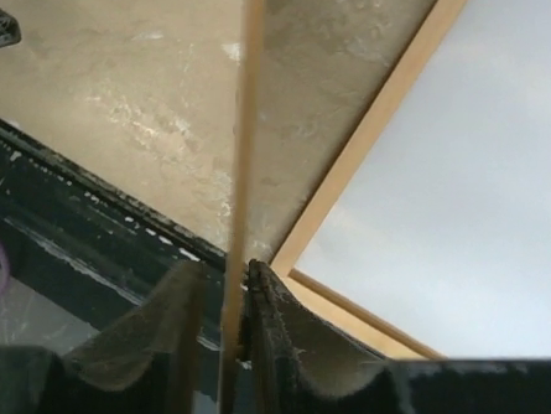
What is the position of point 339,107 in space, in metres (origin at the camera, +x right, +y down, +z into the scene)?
(0.044, -0.070, 0.378)

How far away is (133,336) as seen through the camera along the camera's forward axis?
8.7cm

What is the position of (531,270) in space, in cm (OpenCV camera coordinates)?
(18.0, 4.5, 39.7)

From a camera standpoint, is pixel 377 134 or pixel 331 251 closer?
pixel 377 134

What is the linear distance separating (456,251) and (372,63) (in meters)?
0.15

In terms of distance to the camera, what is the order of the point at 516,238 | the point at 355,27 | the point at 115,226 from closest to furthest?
the point at 355,27
the point at 516,238
the point at 115,226

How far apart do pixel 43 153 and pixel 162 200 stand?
4.28 inches

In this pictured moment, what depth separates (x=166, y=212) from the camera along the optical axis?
42.3 centimetres

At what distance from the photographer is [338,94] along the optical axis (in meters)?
0.38

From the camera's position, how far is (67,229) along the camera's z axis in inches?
17.55

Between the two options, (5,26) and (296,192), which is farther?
(296,192)

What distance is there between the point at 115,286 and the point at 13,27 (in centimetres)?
24.9

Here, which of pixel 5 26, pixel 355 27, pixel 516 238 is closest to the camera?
pixel 5 26

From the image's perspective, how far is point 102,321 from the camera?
0.46 m

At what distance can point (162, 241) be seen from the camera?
1.428 ft

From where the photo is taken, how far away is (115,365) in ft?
0.24

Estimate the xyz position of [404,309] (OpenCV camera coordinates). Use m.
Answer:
(0.096, 0.077, 0.420)

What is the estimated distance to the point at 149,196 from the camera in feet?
1.38

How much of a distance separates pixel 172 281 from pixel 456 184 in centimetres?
30.3

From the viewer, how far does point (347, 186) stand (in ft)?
1.30

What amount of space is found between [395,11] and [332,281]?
0.20 metres

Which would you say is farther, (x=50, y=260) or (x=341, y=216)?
(x=50, y=260)

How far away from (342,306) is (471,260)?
0.10 metres
